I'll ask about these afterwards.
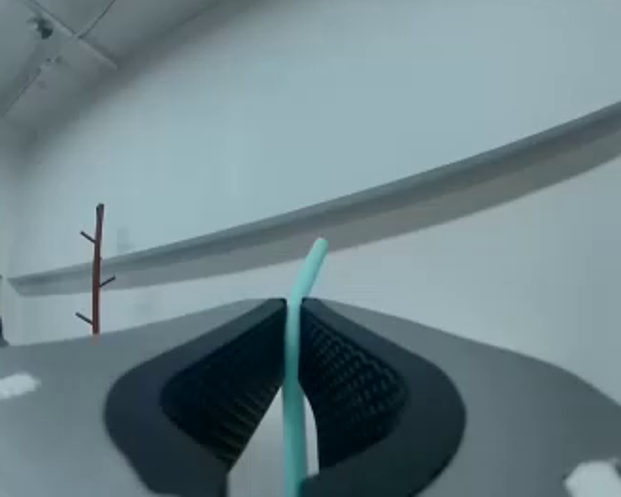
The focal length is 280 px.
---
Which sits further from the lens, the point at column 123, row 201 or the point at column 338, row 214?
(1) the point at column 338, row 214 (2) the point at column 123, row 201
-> (2) the point at column 123, row 201
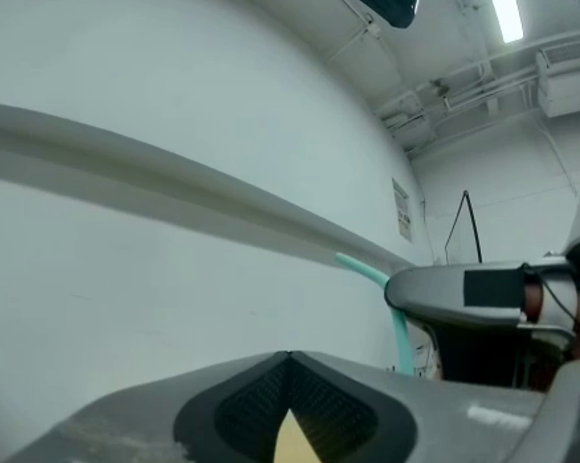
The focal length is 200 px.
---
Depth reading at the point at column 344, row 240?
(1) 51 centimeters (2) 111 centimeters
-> (2) 111 centimeters
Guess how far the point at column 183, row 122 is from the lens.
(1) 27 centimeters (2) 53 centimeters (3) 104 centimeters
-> (2) 53 centimeters
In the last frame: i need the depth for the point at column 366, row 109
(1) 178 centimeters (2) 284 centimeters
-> (1) 178 centimeters
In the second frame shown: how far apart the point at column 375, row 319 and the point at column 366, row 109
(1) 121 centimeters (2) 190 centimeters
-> (2) 190 centimeters
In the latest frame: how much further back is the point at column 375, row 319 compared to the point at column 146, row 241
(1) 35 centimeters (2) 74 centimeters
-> (2) 74 centimeters
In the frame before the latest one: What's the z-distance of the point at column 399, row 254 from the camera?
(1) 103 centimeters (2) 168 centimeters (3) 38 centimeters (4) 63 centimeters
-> (1) 103 centimeters
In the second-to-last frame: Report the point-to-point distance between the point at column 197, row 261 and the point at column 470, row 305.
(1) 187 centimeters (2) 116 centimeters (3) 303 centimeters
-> (2) 116 centimeters
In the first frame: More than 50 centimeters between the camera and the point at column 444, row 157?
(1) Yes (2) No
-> (1) Yes
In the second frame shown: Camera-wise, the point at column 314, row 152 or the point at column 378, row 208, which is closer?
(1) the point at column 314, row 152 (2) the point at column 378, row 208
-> (1) the point at column 314, row 152
